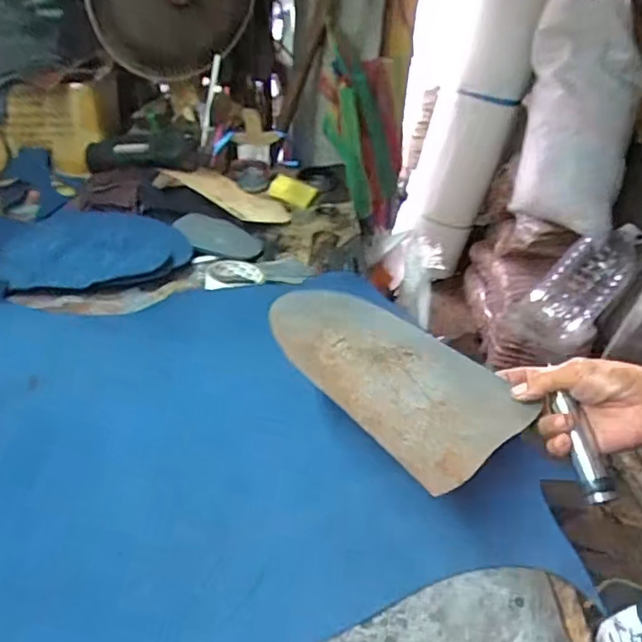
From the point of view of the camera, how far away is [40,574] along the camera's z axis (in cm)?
49.3

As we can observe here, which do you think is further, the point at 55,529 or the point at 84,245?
the point at 84,245

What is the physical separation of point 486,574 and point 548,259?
5.674ft

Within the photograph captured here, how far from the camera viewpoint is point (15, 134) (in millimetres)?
1048

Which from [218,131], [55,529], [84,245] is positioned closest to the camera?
[55,529]

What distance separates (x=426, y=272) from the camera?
3.756 feet

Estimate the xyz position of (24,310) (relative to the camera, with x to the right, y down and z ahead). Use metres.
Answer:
(-0.381, -0.013, 0.719)

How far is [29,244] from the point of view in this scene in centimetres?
87.8

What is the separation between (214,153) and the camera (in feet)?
3.705

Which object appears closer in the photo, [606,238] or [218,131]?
[218,131]

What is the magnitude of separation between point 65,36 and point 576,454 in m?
1.371

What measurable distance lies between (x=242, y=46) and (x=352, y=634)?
4.697 feet

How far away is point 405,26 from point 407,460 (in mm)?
950

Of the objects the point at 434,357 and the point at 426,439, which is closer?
the point at 426,439

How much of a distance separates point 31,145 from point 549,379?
1.026 meters

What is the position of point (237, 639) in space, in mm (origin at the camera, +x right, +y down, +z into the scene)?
(-67, 254, 447)

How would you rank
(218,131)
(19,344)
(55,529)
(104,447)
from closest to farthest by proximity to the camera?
(55,529) → (104,447) → (19,344) → (218,131)

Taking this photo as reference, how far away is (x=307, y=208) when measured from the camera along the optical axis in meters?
1.075

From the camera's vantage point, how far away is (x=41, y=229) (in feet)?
2.954

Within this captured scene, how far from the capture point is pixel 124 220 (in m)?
0.895

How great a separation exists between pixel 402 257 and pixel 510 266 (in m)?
0.929

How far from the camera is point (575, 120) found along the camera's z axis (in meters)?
1.678

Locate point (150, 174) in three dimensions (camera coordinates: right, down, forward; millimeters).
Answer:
(-303, -259, 991)
